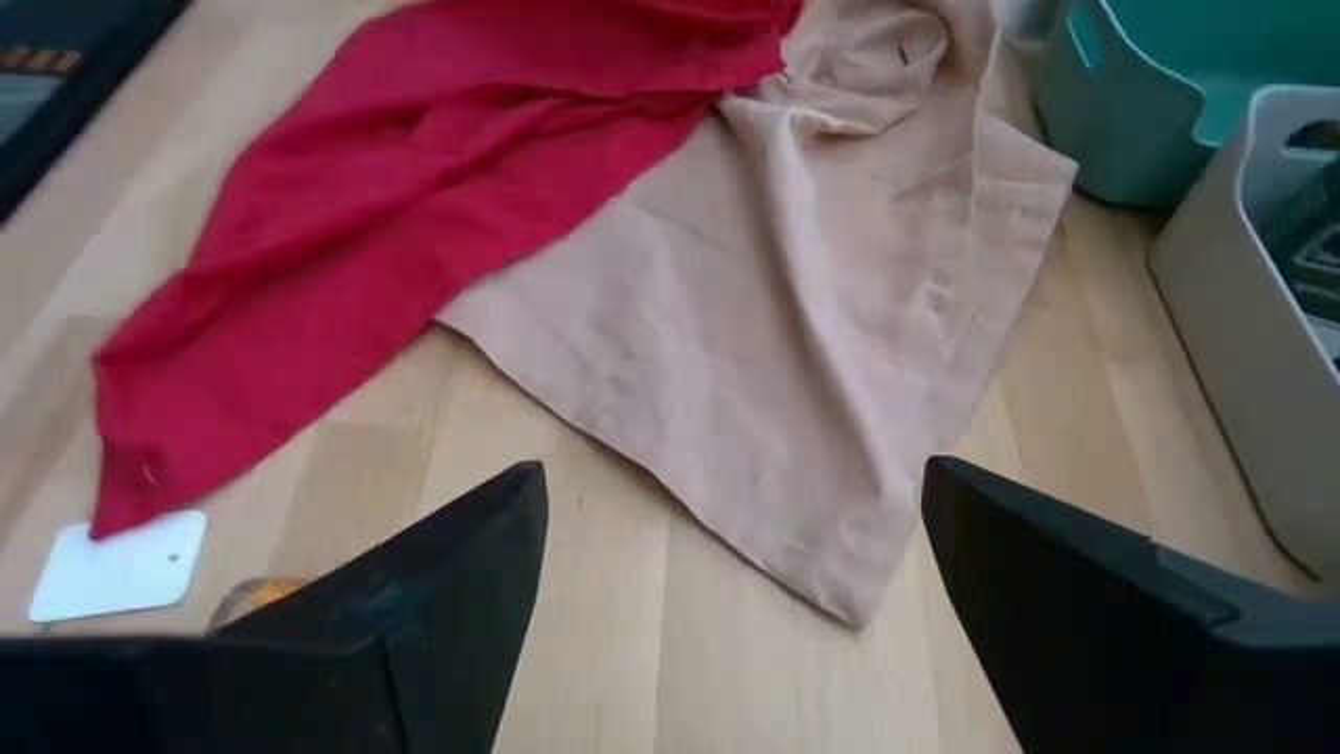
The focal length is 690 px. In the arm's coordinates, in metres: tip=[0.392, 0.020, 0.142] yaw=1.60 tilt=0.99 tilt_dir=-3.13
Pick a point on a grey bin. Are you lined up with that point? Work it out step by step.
Grey bin: at (1253, 344)
Spot straight below the gripper: (692, 690)
Gap right in the image: about 0.222 m
Gap up in the image: about 0.120 m
Image right, in the arm's axes = (cos(yaw), sin(yaw)) = (cos(1.60), sin(1.60)) = (-0.029, 1.000)
Image up, in the arm's axes = (-sin(yaw), cos(yaw)) = (-1.000, -0.029)
Move = gap right * image right + gap up * image up = 0.222 * (-0.029, 1.000) + 0.120 * (-1.000, -0.029) = (-0.126, 0.219) m
New position = tip + move = (0.392, 0.020) + (-0.126, 0.219) = (0.266, 0.239) m
Length of the move = sqrt((-0.126)^2 + 0.219^2) = 0.253 m
Lined up (within 0.02 m)? 0.253 >= 0.02, so no
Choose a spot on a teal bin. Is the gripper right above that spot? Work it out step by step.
Teal bin: at (1152, 70)
Spot straight below the gripper: (692, 690)
Gap right in the image: about 0.198 m
Gap up in the image: about 0.230 m
Image right, in the arm's axes = (cos(yaw), sin(yaw)) = (cos(1.60), sin(1.60)) = (-0.029, 1.000)
Image up, in the arm's axes = (-sin(yaw), cos(yaw)) = (-1.000, -0.029)
Move = gap right * image right + gap up * image up = 0.198 * (-0.029, 1.000) + 0.230 * (-1.000, -0.029) = (-0.236, 0.191) m
New position = tip + move = (0.392, 0.020) + (-0.236, 0.191) = (0.156, 0.211) m
Length of the move = sqrt((-0.236)^2 + 0.191^2) = 0.304 m
Lined up (within 0.02 m)? 0.304 >= 0.02, so no
